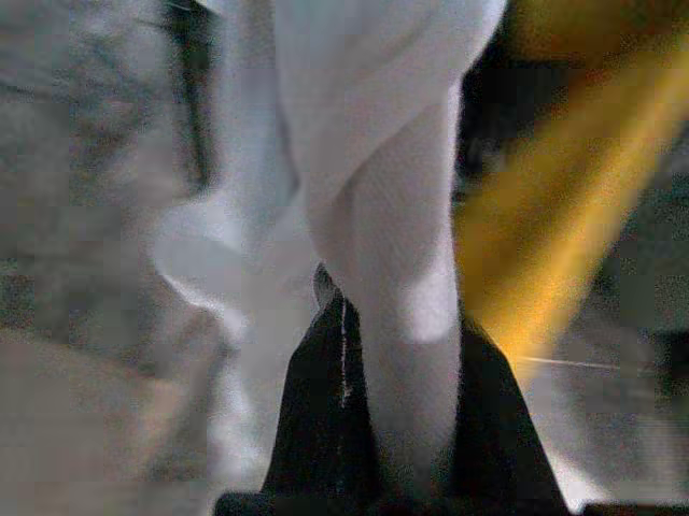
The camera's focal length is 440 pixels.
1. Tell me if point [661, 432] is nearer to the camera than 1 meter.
yes
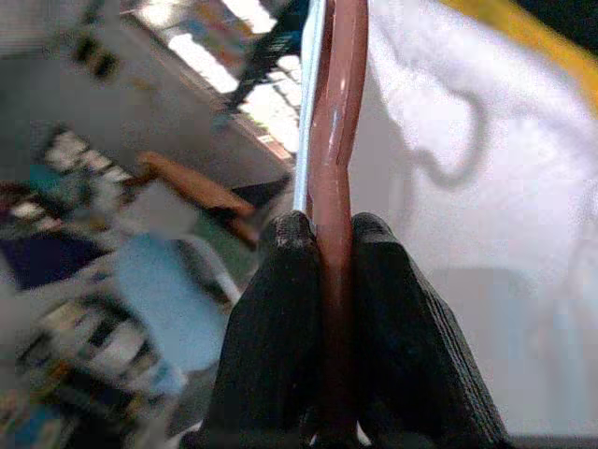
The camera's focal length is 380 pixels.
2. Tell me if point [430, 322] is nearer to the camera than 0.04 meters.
no
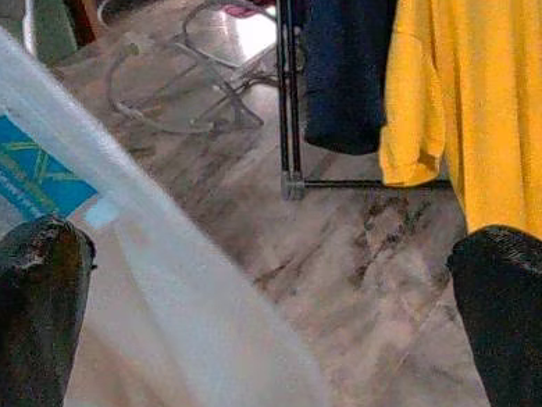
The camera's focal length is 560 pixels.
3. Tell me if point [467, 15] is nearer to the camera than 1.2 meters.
yes
